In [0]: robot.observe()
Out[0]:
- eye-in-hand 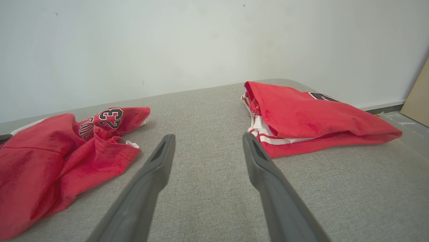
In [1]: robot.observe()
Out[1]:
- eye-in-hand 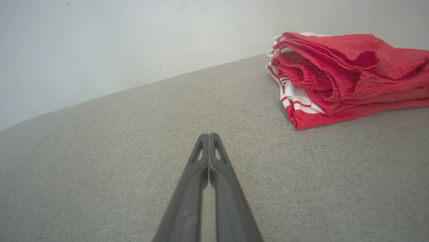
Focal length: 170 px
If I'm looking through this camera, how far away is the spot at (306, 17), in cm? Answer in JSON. {"answer_cm": 58}
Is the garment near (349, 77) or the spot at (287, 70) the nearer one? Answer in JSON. {"answer": "garment near (349, 77)"}
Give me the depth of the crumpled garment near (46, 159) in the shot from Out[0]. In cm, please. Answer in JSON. {"answer_cm": 19}
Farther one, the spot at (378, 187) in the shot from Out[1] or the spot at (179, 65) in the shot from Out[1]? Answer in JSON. {"answer": "spot at (179, 65) in the shot from Out[1]"}
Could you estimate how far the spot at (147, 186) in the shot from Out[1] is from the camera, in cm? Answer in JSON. {"answer_cm": 19}
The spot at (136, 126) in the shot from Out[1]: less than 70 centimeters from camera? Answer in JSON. {"answer": true}
